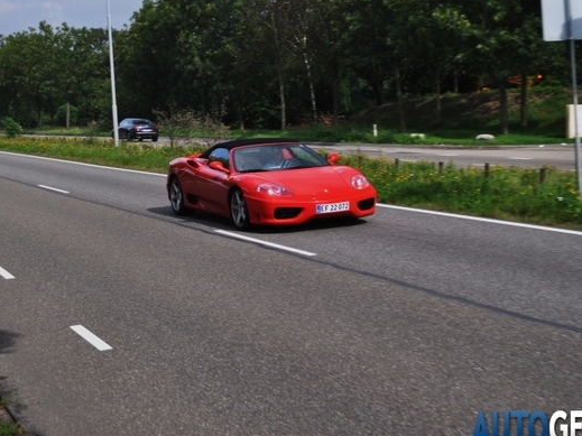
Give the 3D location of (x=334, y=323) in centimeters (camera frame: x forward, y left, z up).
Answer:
(735, -35, -84)

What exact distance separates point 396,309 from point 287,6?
4831 centimetres

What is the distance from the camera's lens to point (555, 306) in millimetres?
7627

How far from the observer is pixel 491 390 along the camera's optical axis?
5481mm

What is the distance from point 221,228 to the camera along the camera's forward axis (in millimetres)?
13682

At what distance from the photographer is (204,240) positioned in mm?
12458

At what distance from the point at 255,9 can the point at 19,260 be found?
45.4 metres

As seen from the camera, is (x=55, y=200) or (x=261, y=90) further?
(x=261, y=90)

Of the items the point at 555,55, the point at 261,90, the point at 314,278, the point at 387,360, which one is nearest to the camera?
the point at 387,360

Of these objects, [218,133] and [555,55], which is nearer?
[218,133]

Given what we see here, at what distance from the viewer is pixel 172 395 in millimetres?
5723

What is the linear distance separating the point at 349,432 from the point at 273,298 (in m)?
3.57

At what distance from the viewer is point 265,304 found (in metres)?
8.20

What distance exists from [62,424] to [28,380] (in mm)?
1022

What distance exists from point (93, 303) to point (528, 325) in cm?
398

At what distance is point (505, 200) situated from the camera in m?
14.1

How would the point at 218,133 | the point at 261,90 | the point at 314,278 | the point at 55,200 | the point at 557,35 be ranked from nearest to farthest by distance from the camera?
the point at 314,278
the point at 557,35
the point at 55,200
the point at 218,133
the point at 261,90

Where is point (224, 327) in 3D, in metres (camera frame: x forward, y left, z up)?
(7.39, 0.53, -0.88)

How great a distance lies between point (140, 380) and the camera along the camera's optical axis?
608 cm

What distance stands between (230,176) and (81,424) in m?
8.46

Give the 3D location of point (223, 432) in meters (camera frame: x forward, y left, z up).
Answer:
(5.03, 0.37, -1.16)

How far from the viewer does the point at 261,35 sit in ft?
183

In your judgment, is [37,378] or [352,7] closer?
[37,378]
